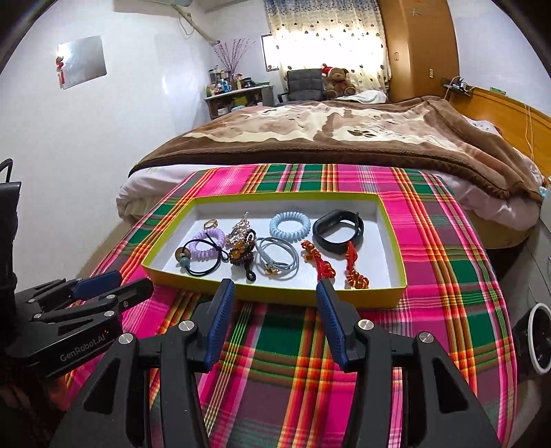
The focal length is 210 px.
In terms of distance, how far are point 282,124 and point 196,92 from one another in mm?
1689

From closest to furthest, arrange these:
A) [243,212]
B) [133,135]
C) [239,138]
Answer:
1. [243,212]
2. [239,138]
3. [133,135]

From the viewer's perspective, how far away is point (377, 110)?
123.7 centimetres

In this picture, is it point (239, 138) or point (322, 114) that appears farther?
point (322, 114)

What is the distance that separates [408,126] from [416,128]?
0.050 m

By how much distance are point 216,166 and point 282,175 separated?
0.309 metres

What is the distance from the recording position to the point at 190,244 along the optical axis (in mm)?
270

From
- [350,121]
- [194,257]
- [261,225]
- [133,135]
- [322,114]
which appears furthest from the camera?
[133,135]

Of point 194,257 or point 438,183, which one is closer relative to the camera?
point 194,257

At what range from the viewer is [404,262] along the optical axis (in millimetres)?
204

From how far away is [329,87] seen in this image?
6.471ft

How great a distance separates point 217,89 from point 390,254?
8.946 ft

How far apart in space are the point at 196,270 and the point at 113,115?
64.22 inches

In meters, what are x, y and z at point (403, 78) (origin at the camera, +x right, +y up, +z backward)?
(1.263, 1.499, -1.368)

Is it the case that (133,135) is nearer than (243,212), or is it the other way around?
(243,212)

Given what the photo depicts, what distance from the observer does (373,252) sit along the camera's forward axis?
0.225m

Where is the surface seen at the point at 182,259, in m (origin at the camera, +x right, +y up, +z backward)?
(-0.112, -0.034, -0.242)

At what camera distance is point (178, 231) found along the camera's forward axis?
11.28 inches

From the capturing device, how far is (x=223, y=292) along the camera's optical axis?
0.339 ft

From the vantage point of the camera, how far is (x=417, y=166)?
0.443 metres

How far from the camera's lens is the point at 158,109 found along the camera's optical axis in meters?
1.486

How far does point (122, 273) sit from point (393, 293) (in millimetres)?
341

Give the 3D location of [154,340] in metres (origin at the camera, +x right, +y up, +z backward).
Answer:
(-0.049, -0.045, -0.069)
